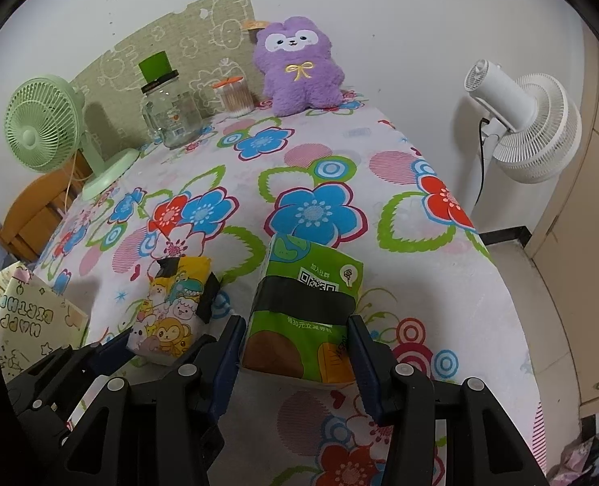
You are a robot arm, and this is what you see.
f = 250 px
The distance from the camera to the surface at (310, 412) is 4 inches.
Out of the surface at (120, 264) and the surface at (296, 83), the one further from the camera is the surface at (296, 83).
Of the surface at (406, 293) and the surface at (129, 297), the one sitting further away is the surface at (129, 297).
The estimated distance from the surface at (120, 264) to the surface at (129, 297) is 2 inches.
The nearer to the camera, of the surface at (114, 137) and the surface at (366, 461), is the surface at (366, 461).
